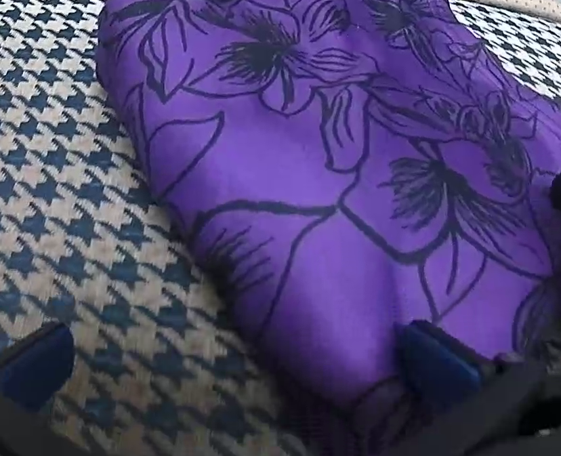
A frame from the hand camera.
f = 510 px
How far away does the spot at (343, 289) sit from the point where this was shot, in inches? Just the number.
6
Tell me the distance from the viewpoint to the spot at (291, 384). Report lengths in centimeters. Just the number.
16
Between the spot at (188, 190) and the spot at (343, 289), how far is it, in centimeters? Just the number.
7
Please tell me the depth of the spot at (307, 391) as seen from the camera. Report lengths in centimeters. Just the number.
16
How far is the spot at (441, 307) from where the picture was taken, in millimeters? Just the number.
166
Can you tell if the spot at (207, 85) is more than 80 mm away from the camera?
yes
